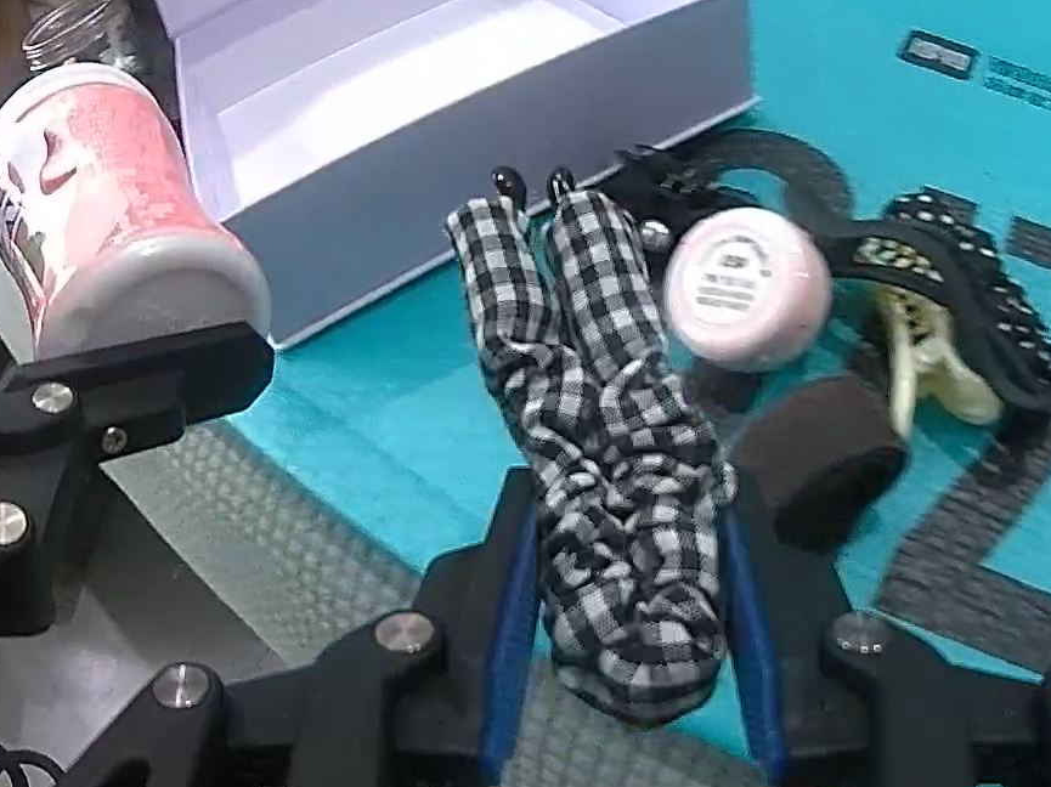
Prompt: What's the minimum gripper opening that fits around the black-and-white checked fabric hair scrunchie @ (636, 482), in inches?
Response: Maybe 1 in.

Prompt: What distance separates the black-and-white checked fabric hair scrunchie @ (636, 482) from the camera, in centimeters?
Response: Roughly 11 cm.

